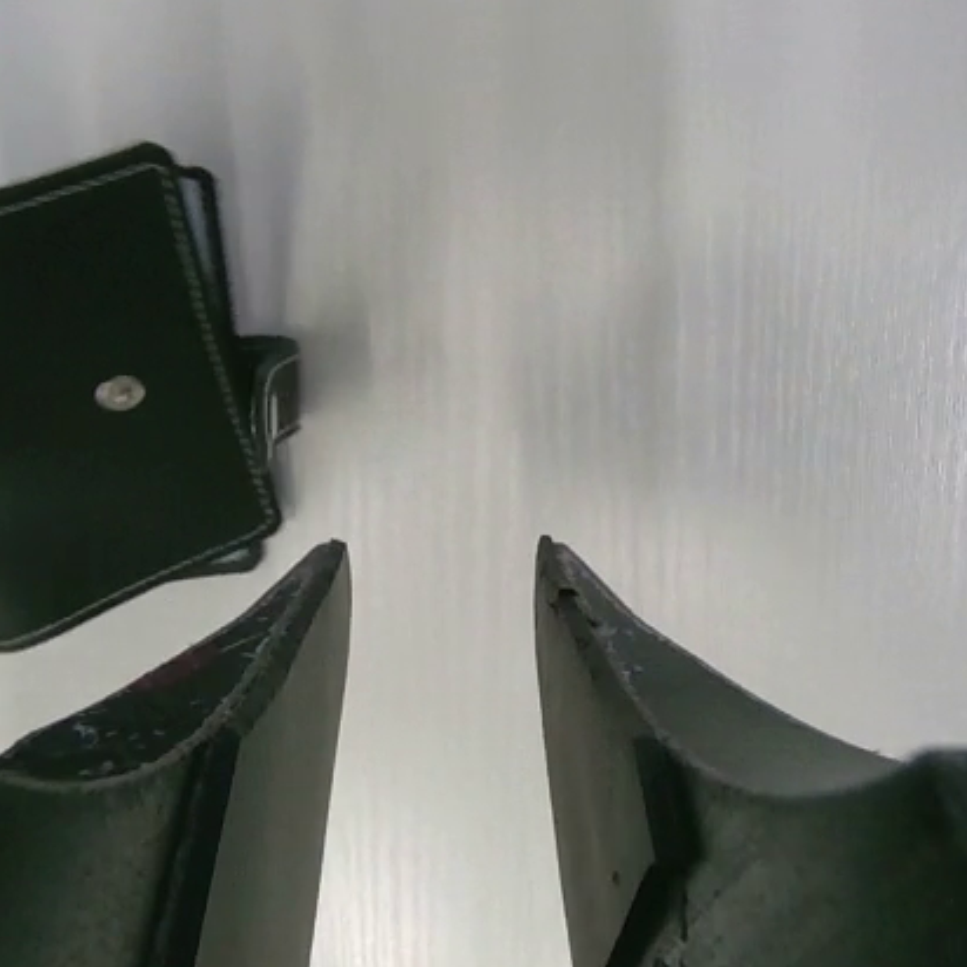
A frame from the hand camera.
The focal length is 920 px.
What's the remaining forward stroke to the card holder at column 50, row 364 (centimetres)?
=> 5.1
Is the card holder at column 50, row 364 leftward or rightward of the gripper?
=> left
